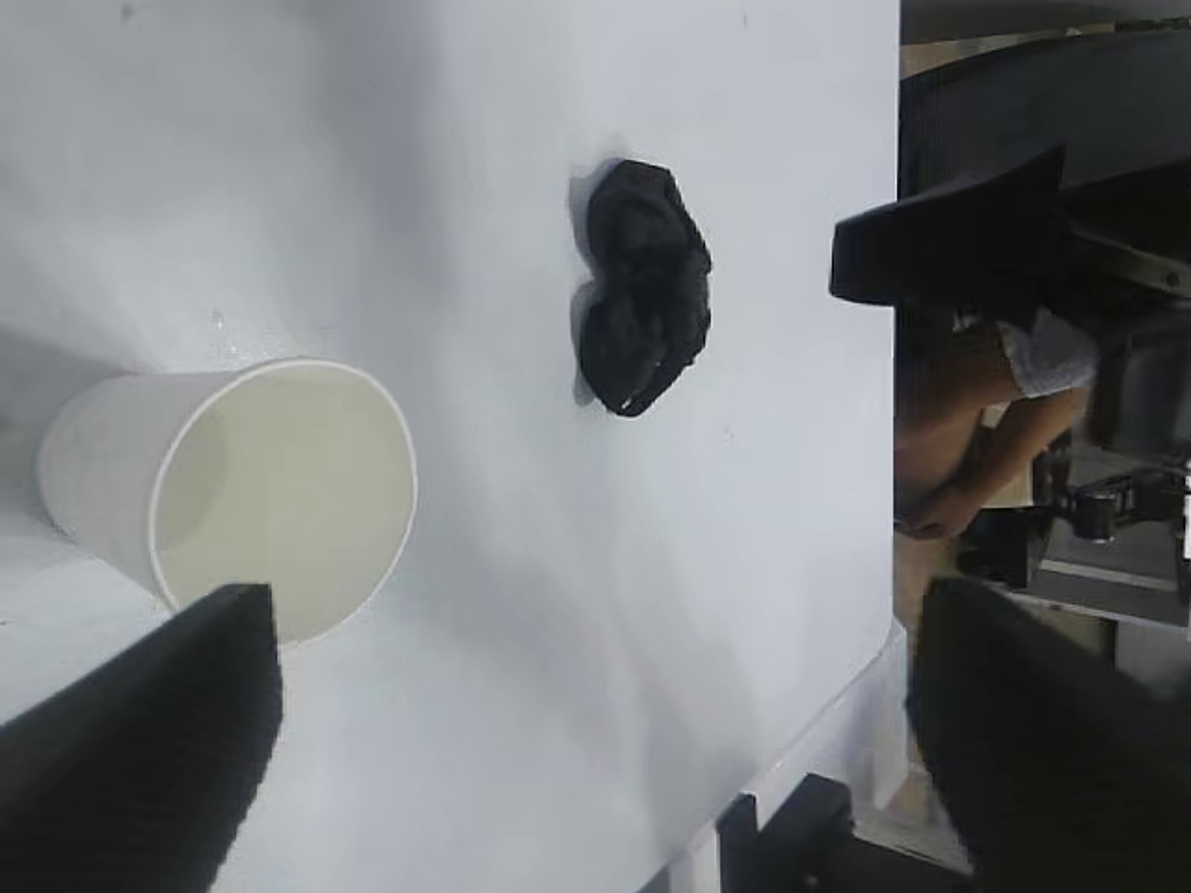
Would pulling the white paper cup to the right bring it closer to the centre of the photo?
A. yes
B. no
A.
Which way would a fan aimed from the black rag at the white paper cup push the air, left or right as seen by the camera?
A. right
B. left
B.
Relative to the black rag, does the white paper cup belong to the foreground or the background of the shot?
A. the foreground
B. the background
A.
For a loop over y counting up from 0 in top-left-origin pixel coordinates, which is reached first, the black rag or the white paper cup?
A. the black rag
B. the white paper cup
A.
